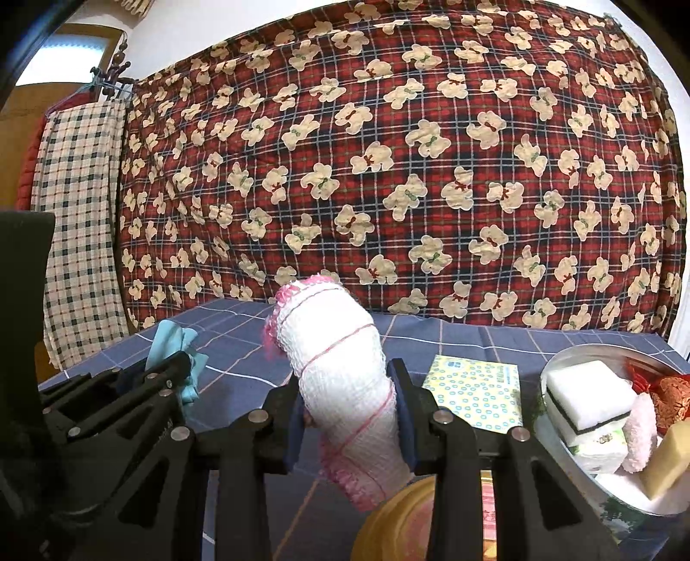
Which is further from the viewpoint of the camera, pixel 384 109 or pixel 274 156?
pixel 274 156

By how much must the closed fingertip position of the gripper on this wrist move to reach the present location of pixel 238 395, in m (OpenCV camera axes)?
(-0.127, 0.075, 0.140)

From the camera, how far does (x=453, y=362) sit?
9.43 inches

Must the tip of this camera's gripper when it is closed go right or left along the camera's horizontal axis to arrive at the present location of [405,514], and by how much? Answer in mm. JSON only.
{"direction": "right", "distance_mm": 28}

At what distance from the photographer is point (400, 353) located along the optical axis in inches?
14.55

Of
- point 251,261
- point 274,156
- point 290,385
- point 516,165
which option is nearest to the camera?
point 290,385

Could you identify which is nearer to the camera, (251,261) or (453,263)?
(453,263)

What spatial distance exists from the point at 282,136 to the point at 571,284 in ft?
2.127

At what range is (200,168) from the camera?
52.3cm

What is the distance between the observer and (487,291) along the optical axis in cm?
45.2

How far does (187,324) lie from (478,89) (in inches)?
28.17

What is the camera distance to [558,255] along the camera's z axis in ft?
1.273

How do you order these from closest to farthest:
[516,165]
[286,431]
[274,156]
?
[286,431] → [516,165] → [274,156]

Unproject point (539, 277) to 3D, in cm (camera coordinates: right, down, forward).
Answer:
(36.7, -3.9, 41.3)

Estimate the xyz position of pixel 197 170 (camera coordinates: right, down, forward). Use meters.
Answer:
(-0.374, -0.315, 0.526)

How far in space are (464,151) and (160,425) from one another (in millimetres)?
499

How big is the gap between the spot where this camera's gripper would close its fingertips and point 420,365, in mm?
237

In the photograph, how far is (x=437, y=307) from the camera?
489 millimetres

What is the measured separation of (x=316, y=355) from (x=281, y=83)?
0.611 m

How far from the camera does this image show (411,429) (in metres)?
0.075

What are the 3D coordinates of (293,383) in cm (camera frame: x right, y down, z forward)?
(-2.2, 3.4, 9.9)

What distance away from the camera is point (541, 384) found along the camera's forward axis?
16.8 centimetres

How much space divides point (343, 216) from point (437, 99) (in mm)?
287

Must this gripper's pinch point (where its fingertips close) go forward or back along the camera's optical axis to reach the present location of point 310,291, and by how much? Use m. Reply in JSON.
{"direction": "back", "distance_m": 0.026}

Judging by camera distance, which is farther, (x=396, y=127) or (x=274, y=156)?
(x=274, y=156)

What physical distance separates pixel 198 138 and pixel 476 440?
2.438 feet

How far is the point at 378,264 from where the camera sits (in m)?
0.480
